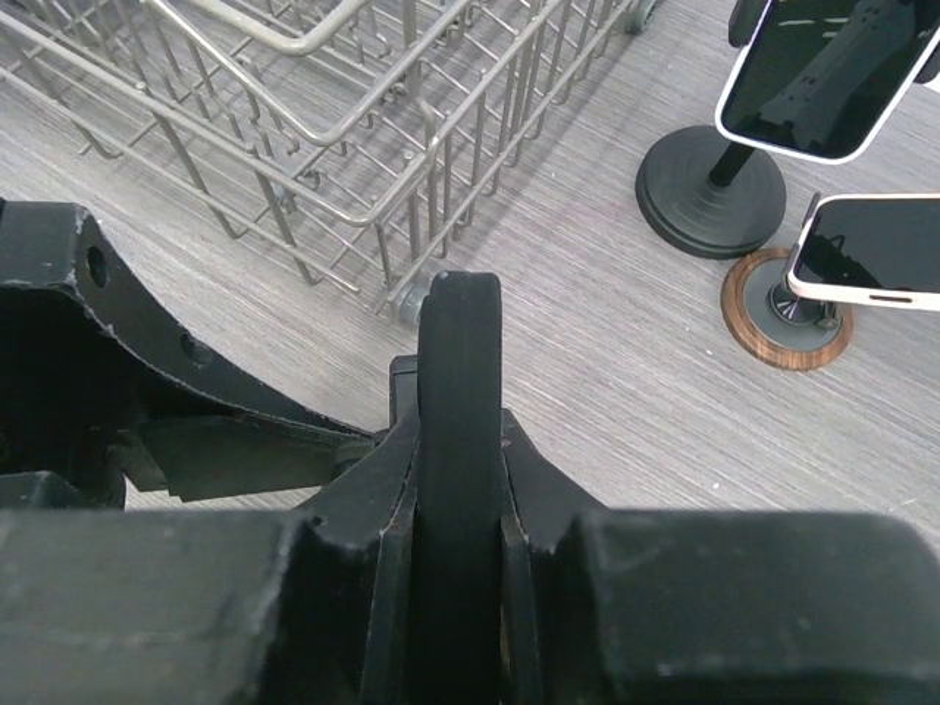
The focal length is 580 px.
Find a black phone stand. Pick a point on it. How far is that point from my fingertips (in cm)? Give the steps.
Where the fingertips would meet: at (461, 421), depth ≈ 14.9 cm
Black phone stand: at (710, 191), depth ≈ 41.6 cm
Forward = object depth - fingertip depth = 41.6 - 14.9 = 26.7 cm
Right of the fingertips ≈ 17.6 cm
Down from the fingertips ≈ -13.4 cm
Total distance = √(forward² + right² + down²) = √(26.7² + 17.6² + (-13.4)²) = 34.7 cm
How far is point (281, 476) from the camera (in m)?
0.16
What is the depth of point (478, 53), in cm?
46.9
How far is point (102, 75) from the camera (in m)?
0.25
